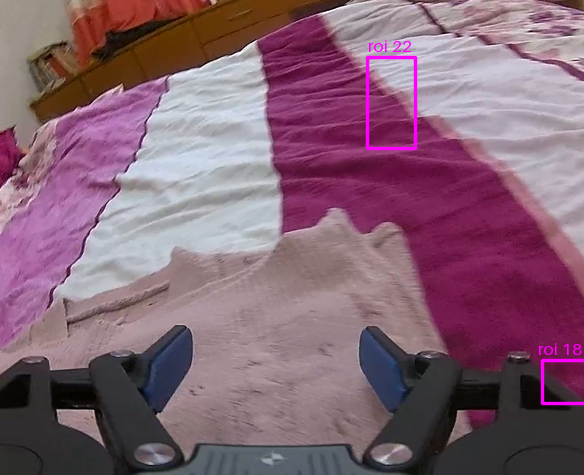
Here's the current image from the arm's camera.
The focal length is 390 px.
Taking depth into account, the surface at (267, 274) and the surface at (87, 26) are 103 inches apart.
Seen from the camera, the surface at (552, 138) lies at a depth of 11 inches.
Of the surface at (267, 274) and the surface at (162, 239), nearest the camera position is the surface at (267, 274).
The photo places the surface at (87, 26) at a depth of 82 inches.
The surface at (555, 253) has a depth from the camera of 8 inches.
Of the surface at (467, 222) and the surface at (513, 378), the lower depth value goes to the surface at (513, 378).
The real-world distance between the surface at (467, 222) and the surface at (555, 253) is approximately 3 inches.
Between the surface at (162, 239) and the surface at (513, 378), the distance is 15 inches.
